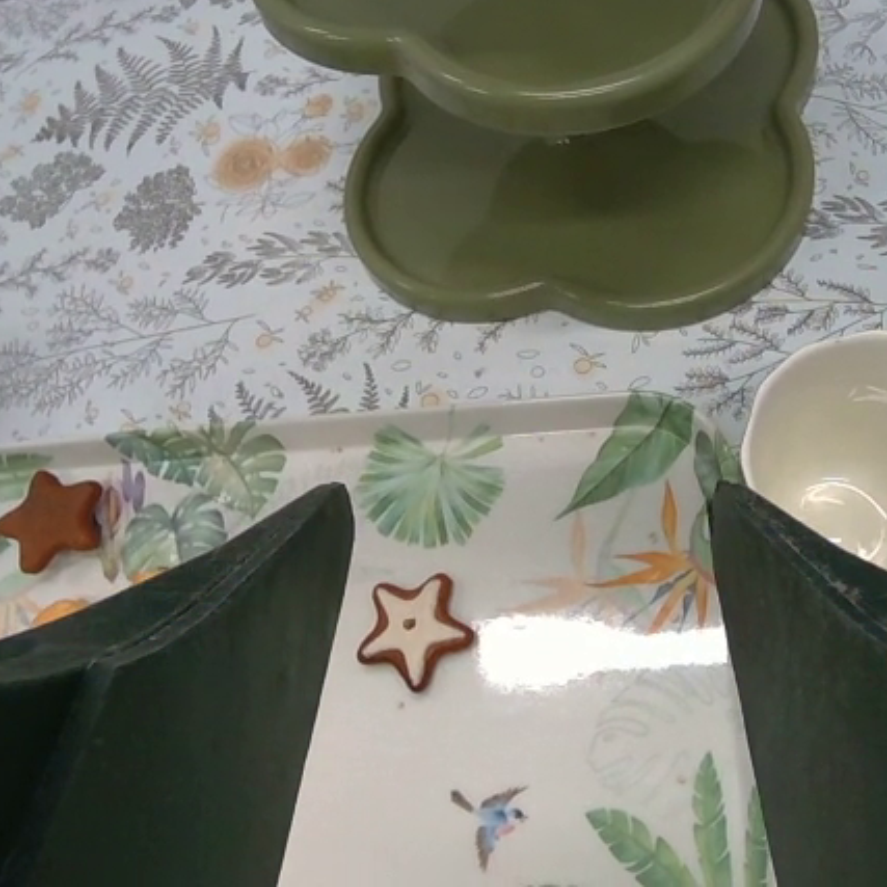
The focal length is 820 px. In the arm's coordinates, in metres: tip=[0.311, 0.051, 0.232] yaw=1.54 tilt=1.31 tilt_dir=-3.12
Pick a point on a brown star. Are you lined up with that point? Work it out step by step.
Brown star: pixel (52, 522)
Spot straight below the gripper: (639, 652)
Offset right in the image ≈ -0.282 m
Offset up in the image ≈ 0.065 m
Image right, in the arm's axes = (cos(yaw), sin(yaw)) = (cos(1.54), sin(1.54)) = (0.031, 1.000)
Image up, in the arm's axes = (-sin(yaw), cos(yaw)) = (-1.000, 0.031)
Move = offset right × image right + offset up × image up = -0.282 × (0.031, 1.000) + 0.065 × (-1.000, 0.031) = (-0.074, -0.280) m
Goal = tip + move = (0.311, 0.051) + (-0.074, -0.280) = (0.237, -0.229) m
Distance to move = √((-0.074)² + (-0.280)²) = 0.290 m
Lined up (within 0.02 m)? 0.290 ≥ 0.02, so no
